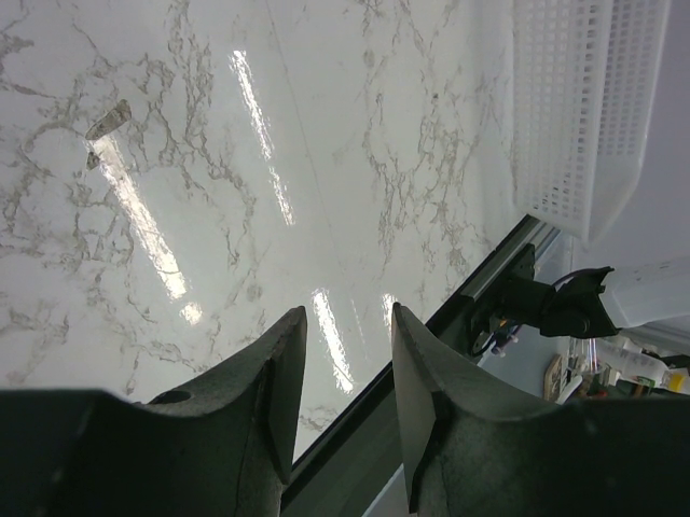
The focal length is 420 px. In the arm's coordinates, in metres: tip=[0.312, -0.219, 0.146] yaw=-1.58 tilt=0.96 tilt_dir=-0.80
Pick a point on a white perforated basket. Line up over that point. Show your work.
White perforated basket: pixel (588, 54)
Spot straight below the gripper: (177, 249)
Offset right in the image ≈ 0.383 m
Offset up in the image ≈ 0.144 m
Image right, in the arm's axes = (cos(yaw), sin(yaw)) = (cos(-1.58), sin(-1.58)) = (-0.009, -1.000)
Image up, in the arm's axes = (-sin(yaw), cos(yaw)) = (1.000, -0.009)
Move = offset right × image right + offset up × image up = 0.383 × (-0.009, -1.000) + 0.144 × (1.000, -0.009) = (0.141, -0.384) m
Target = tip + move = (0.312, -0.219) + (0.141, -0.384) = (0.453, -0.603) m
Length of the move = √(0.141² + (-0.384)²) = 0.409 m
Lined up already (within 0.02 m)? 0.409 ≥ 0.02, so no
